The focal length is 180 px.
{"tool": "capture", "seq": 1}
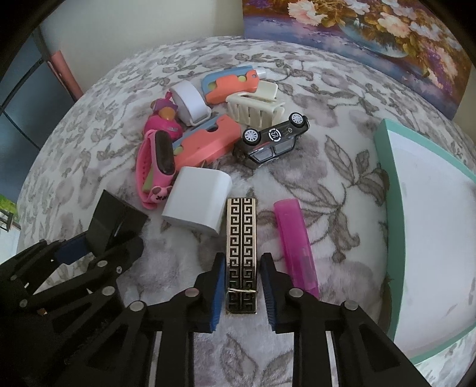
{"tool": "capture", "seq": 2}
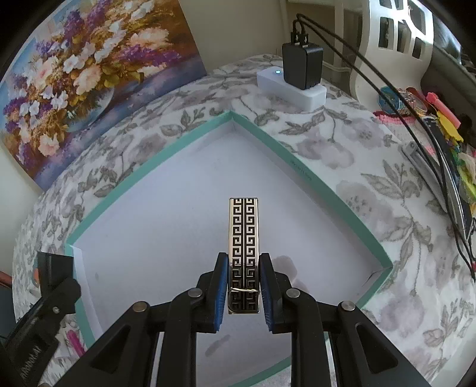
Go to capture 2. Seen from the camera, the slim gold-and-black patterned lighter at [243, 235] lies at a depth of 12 centimeters.
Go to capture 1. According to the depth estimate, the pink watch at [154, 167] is 12 centimeters from the camera.
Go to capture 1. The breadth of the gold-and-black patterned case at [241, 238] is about 2 centimeters.
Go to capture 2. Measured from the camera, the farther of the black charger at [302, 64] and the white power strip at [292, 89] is the white power strip.
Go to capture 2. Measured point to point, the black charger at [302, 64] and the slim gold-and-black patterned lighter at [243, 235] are 21 centimeters apart.
